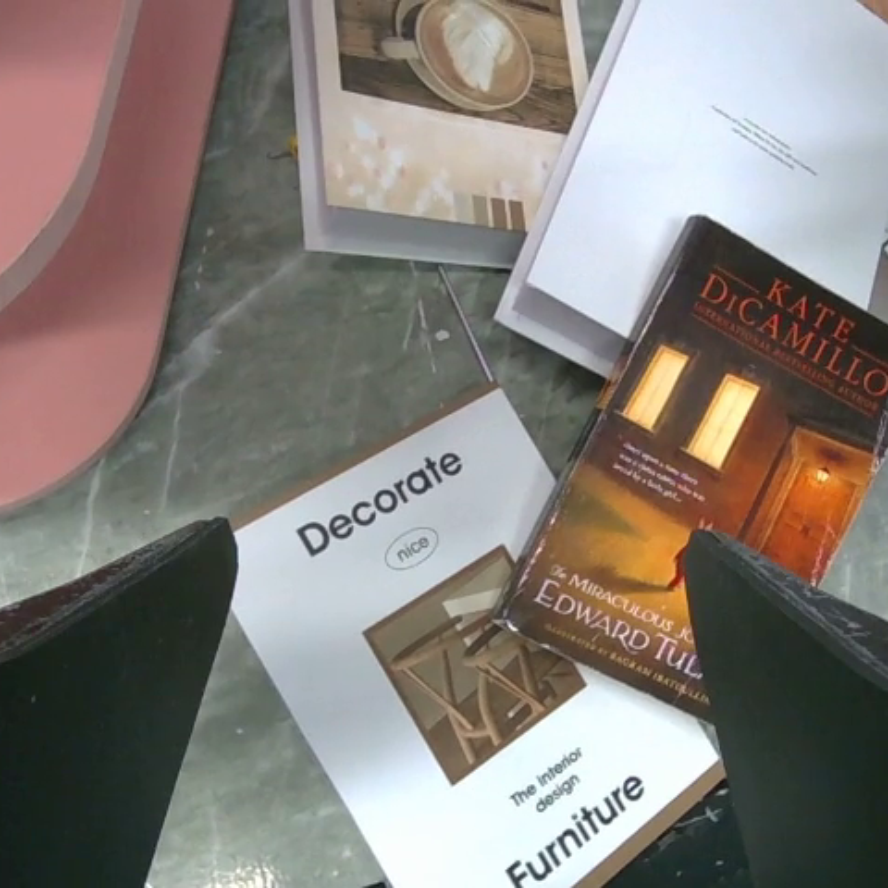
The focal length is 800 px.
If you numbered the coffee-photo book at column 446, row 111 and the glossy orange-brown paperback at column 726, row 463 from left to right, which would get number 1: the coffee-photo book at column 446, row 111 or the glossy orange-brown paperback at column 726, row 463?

the coffee-photo book

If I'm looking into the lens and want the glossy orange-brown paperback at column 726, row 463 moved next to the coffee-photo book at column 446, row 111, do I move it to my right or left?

right

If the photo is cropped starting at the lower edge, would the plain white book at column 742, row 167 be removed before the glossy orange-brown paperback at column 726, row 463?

no

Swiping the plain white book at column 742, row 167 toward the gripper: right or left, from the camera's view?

left

